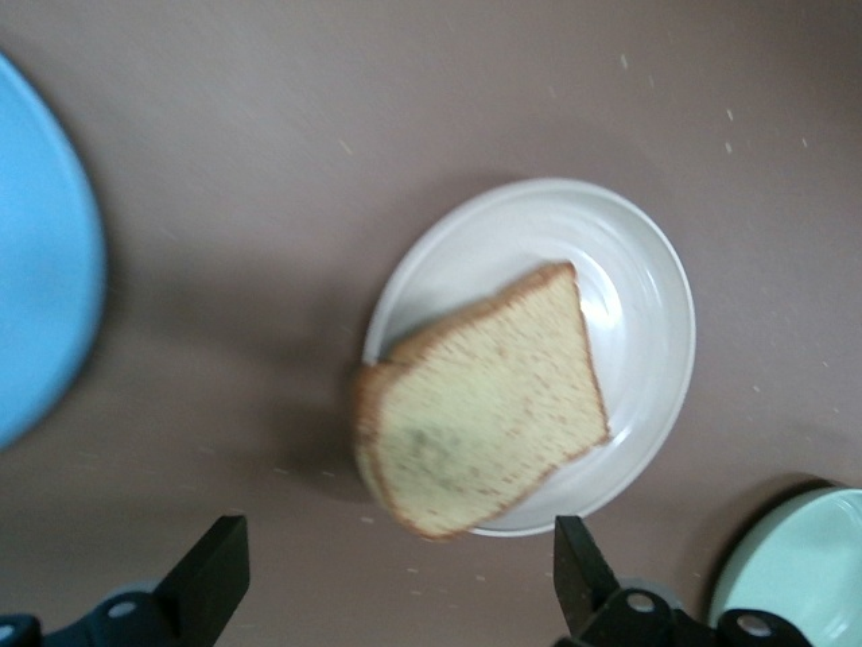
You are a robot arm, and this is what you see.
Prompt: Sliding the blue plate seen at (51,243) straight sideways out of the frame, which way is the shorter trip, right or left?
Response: Left

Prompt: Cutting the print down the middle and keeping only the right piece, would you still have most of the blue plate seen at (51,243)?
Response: No

